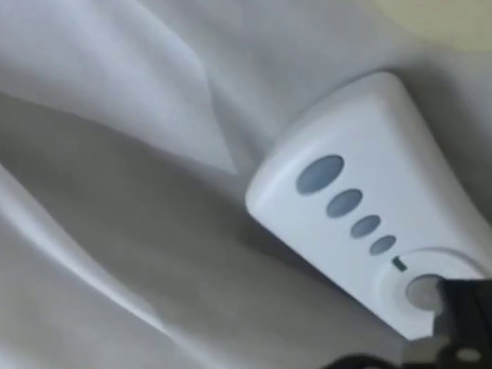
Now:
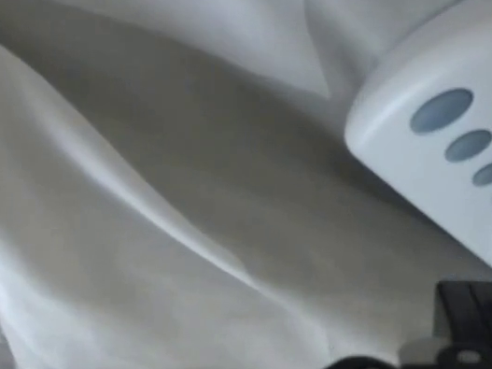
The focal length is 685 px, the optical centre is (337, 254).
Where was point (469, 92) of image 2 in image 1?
[340, 158]
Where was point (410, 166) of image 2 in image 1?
[300, 224]
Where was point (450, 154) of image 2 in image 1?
[330, 211]
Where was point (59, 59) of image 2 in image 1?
[3, 141]
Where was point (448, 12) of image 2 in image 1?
[325, 100]
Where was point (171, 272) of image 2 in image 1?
[92, 322]
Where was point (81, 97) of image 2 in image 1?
[20, 173]
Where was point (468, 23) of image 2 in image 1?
[337, 105]
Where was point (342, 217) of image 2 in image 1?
[248, 276]
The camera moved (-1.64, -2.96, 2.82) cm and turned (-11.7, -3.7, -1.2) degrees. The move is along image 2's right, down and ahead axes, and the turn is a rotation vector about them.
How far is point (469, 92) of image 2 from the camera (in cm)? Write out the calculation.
Match in image 1: (340, 158)
Lens distortion: small
Corrected for the turn = (340, 158) rotated by (11.7, 3.7, 1.2) degrees = (389, 9)
Parallax in y = 9 - 92 = -83 px
Pixels from centre = 9 - 254 = -245 px
Depth = (focal length * move down - pixels from centre * move ahead) / parallax = (685 * (-2.96) - (-245) * 2.82) / (-83) = (-2027.6 - (-690.9)) / (-83) = -1336.7 / (-83) = 16.1 cm
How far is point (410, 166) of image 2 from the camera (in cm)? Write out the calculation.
Match in image 1: (300, 224)
Lens distortion: small
Corrected for the turn = (300, 224) rotated by (11.7, 3.7, 1.2) degrees = (346, 80)
Parallax in y = 80 - 166 = -86 px
Pixels from centre = 80 - 254 = -174 px
Depth = (focal length * move down - pixels from centre * move ahead) / parallax = (685 * (-2.96) - (-174) * 2.82) / (-86) = (-2027.6 - (-490.68)) / (-86) = -1536.92 / (-86) = 17.9 cm
